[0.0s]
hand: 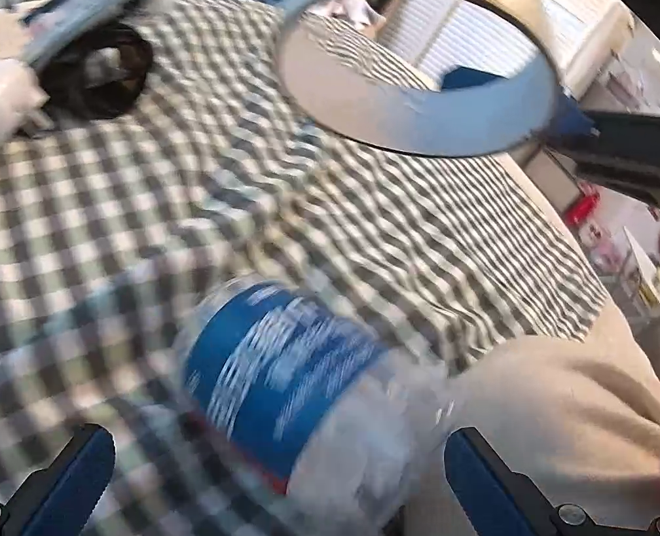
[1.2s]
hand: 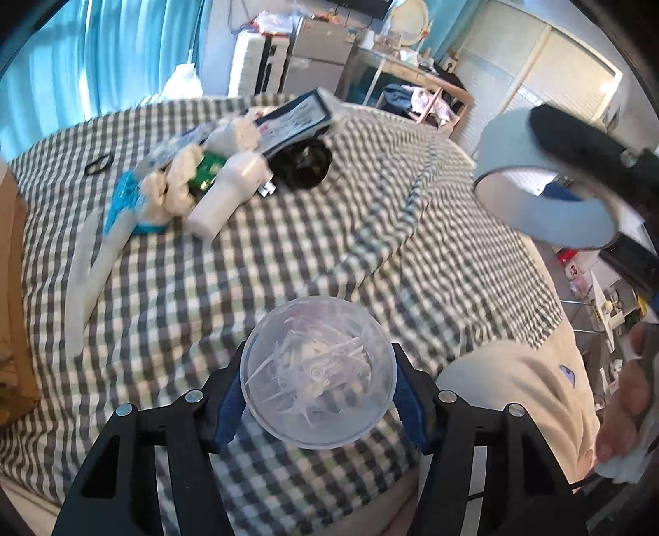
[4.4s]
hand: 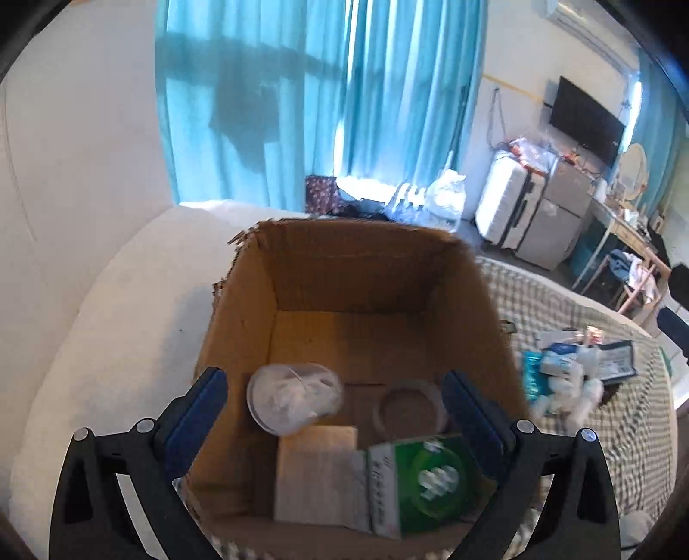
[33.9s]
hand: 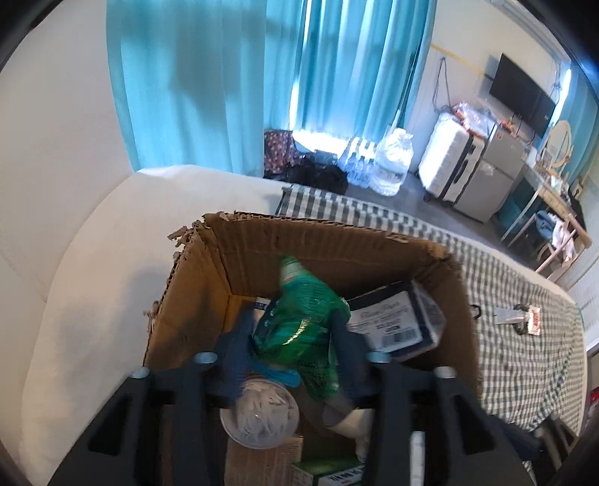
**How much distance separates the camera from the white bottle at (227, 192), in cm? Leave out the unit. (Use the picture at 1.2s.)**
20.2

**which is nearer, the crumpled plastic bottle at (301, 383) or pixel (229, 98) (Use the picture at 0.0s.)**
crumpled plastic bottle at (301, 383)

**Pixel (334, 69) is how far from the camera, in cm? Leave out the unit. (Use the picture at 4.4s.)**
120.8

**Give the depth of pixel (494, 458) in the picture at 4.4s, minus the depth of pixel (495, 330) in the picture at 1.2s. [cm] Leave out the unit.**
-19.8

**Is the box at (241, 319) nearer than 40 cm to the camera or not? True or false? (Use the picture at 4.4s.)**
True.

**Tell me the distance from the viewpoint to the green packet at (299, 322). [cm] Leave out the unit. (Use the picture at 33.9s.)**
9.6

